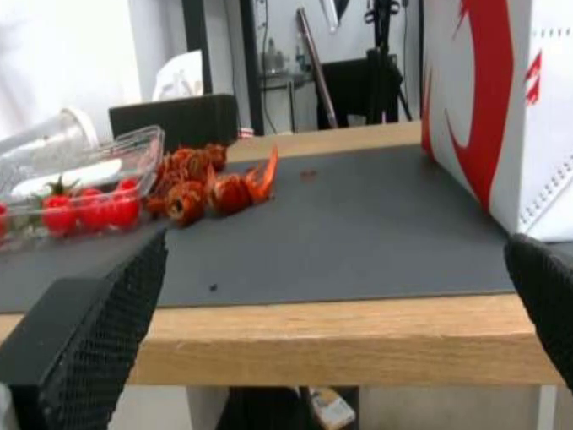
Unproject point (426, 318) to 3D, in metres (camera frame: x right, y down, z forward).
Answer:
(0.071, 0.039, 0.204)

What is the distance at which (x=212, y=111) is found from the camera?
0.79 m

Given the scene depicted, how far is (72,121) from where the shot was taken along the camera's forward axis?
25.93 inches

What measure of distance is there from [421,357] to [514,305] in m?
0.05

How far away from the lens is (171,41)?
1.05m

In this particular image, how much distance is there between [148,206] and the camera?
41.1cm

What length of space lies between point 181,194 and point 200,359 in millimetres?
176

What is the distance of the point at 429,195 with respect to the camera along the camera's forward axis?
0.37m

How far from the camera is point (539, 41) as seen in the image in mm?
227

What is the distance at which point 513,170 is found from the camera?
0.25 meters

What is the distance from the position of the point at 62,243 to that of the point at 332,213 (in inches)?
9.86

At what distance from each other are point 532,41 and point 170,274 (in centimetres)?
25.3

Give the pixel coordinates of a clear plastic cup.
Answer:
(37,148)

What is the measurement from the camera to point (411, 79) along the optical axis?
8.500 ft

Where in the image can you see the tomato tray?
[37,205]

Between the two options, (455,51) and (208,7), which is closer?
(455,51)

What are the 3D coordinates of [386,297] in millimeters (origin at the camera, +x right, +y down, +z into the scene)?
(56, 35, 225)

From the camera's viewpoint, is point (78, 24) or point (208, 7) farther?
point (208, 7)

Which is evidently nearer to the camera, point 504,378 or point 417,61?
point 504,378
